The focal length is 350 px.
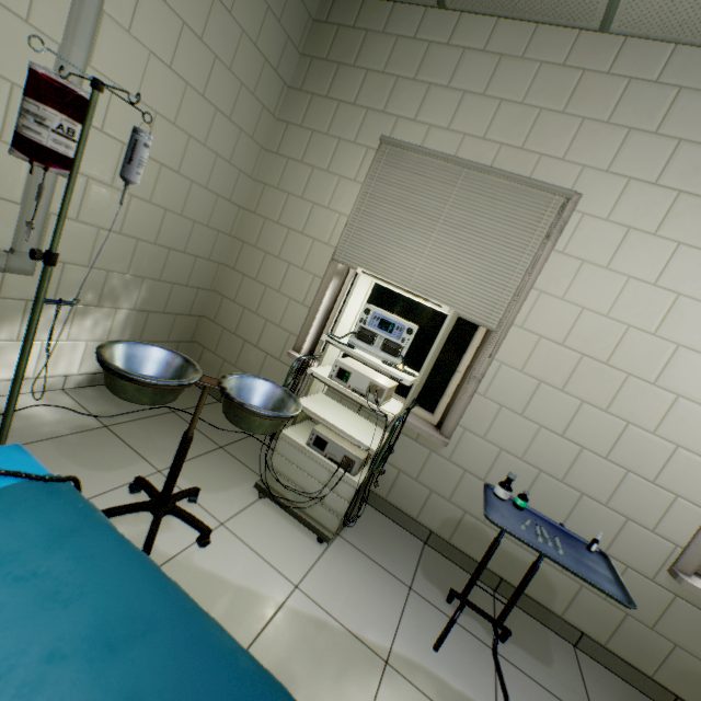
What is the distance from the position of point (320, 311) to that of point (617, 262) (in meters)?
1.92

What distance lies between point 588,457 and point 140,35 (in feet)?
11.2

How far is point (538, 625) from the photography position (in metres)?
2.16

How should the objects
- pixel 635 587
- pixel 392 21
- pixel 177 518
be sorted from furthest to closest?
pixel 392 21, pixel 635 587, pixel 177 518

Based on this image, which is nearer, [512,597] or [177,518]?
[177,518]

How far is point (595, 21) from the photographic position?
1.96 m

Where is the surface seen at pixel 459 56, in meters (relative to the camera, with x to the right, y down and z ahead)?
(0.72, -1.94, 2.32)

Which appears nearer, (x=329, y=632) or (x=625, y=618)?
(x=329, y=632)

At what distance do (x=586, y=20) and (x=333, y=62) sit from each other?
5.36ft

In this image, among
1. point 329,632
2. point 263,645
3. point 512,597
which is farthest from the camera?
point 512,597

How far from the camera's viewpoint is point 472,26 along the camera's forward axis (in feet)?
7.49

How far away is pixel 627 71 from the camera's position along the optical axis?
1990 mm

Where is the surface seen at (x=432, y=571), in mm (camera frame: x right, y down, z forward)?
(515, 1392, 2211)

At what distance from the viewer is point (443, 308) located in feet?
5.92

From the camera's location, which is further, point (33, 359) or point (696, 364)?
point (33, 359)

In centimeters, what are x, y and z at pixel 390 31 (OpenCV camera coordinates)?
(28, -226, 248)

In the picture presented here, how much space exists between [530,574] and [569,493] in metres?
0.57

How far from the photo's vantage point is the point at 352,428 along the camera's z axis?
2027 mm

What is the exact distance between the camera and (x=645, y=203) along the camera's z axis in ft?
6.47

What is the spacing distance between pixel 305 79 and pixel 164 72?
1.14 metres

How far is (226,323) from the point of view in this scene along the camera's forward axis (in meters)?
3.07

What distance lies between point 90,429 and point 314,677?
178 centimetres

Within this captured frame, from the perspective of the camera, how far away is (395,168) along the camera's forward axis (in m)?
2.45
